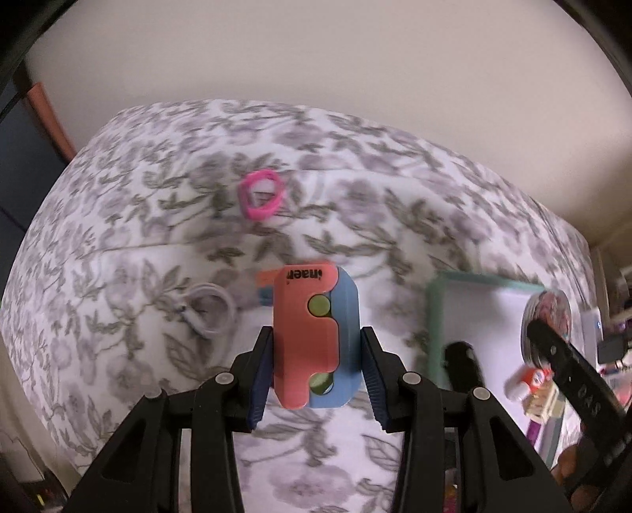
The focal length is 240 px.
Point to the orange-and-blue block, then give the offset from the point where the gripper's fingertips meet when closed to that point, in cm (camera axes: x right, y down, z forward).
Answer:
(316, 336), offset (0.1, -0.5, -2.3)

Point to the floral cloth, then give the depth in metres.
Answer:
[119,221], 0.258 metres

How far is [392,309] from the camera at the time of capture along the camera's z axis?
8.88 inches

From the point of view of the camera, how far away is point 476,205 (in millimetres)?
281

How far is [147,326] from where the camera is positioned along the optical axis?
0.208 meters

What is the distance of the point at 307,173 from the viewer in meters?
0.278

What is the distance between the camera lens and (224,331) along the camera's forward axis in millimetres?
213

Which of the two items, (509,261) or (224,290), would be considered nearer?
(224,290)

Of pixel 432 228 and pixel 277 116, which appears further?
pixel 277 116

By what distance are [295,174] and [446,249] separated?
7.89 inches

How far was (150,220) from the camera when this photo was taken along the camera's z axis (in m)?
0.258

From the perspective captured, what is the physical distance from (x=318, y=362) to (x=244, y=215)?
0.205 metres

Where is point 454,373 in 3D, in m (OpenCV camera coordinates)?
(0.128, 0.094, 0.182)

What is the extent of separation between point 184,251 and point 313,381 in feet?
0.688

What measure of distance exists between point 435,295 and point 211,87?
1.779 feet

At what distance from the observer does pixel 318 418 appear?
0.185 m

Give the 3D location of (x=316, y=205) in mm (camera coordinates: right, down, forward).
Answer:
(2, -75, 268)

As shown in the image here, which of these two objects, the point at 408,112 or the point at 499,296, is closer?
the point at 499,296

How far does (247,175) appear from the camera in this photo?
28.5 centimetres
